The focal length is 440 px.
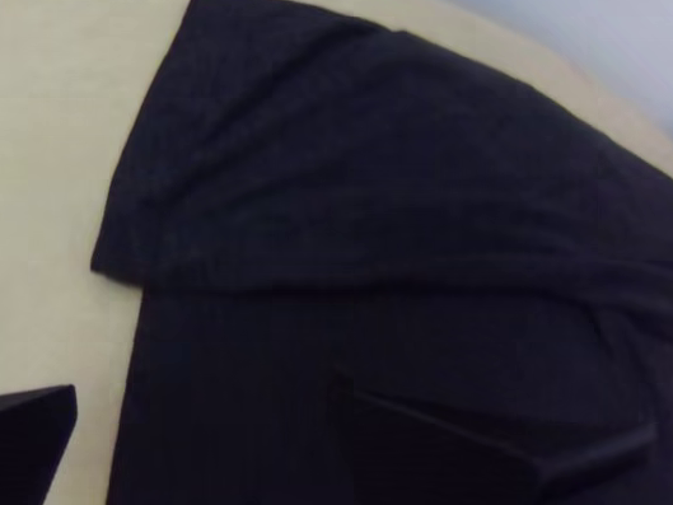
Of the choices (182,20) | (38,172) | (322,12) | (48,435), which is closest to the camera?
(48,435)

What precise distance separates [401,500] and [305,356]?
99mm

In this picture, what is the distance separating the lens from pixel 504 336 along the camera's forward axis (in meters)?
0.209

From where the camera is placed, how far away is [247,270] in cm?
17.7

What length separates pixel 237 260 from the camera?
0.581 ft

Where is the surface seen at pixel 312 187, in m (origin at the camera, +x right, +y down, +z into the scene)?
(-0.011, -0.030, 0.203)

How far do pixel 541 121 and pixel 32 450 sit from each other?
34.1cm

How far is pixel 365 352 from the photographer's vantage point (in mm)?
181

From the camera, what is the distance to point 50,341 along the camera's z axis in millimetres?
140

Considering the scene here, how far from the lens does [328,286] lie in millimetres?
186

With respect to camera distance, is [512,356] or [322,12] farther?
[322,12]

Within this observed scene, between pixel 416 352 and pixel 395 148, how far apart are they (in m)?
0.106

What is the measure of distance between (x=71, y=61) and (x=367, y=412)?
23.3cm

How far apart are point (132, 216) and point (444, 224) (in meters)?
0.148

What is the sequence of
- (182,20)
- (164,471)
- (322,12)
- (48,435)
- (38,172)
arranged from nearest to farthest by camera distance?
1. (48,435)
2. (164,471)
3. (38,172)
4. (182,20)
5. (322,12)

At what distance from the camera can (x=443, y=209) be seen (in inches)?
8.80

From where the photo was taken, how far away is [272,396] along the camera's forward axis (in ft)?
0.528

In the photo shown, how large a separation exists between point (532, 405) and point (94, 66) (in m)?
0.293

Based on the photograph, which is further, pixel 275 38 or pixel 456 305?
pixel 275 38

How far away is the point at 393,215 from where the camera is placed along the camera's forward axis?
21.0 cm

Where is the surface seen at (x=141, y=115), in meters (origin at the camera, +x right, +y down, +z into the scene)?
(-0.092, -0.070, 0.194)

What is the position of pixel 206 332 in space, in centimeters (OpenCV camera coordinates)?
(-5.0, 3.1, 16.2)

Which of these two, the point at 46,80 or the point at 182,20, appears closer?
the point at 46,80
